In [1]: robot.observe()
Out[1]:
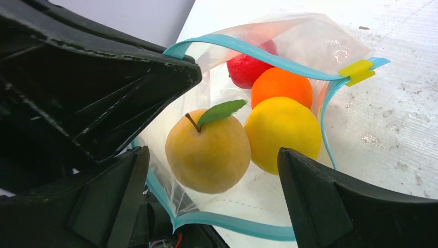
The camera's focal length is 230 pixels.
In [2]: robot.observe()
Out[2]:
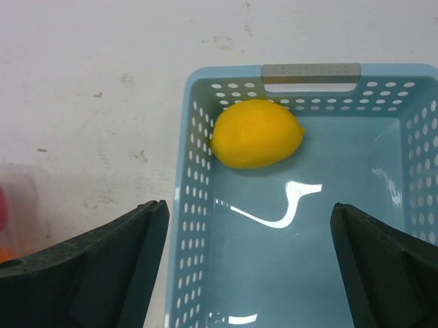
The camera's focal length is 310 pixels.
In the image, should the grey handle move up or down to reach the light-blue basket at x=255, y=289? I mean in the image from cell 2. down
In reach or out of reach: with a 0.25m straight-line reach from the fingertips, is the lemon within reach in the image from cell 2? yep
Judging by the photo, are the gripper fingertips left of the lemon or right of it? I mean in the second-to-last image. left
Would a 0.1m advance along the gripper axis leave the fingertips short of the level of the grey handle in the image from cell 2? yep
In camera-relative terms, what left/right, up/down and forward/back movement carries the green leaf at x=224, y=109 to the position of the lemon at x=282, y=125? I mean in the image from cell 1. 0.050m right, 0.013m down and 0.004m forward
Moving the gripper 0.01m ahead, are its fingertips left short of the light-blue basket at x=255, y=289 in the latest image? yep
